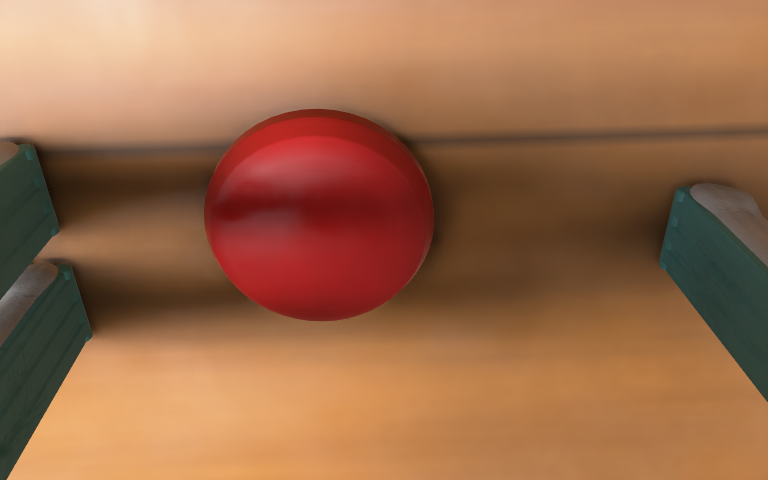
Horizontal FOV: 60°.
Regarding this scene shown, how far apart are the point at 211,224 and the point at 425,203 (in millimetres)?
40

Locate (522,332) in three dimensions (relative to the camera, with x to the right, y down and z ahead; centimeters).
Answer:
(3.1, 2.1, 14.7)

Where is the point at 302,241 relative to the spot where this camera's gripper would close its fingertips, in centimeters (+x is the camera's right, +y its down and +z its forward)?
(-1.2, 0.1, -1.1)

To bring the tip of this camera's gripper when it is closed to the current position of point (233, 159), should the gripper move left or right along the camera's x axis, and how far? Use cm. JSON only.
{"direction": "left", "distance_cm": 2.4}

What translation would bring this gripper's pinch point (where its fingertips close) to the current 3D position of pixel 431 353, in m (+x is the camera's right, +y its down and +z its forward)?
(0.014, 0.027, 0.017)

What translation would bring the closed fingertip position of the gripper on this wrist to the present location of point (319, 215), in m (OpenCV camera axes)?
(-0.009, -0.003, -0.014)

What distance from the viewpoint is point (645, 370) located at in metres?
0.15

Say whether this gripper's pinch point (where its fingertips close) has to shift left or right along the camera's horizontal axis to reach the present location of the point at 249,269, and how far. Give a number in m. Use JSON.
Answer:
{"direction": "left", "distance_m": 0.022}

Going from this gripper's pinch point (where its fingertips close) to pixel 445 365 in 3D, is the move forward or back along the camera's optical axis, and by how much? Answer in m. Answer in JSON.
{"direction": "forward", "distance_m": 0.019}

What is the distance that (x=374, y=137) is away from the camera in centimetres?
11.6

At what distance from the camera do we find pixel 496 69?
11.7 cm

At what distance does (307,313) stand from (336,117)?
0.128 feet

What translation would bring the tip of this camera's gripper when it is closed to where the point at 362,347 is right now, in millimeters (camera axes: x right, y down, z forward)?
(-2, 25, 15)

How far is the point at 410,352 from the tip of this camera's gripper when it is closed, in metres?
0.03

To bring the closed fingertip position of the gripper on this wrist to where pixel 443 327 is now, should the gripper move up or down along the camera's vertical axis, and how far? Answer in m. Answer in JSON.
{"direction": "down", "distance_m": 0.020}

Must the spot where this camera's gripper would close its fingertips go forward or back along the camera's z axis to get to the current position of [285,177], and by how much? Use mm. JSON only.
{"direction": "back", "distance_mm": 18}

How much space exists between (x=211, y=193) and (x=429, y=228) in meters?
0.04

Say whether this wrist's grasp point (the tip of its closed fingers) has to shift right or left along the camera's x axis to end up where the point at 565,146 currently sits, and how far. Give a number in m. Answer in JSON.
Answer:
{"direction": "right", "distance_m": 0.037}

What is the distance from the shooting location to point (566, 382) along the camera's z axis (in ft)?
0.51

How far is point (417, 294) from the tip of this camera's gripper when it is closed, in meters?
0.02
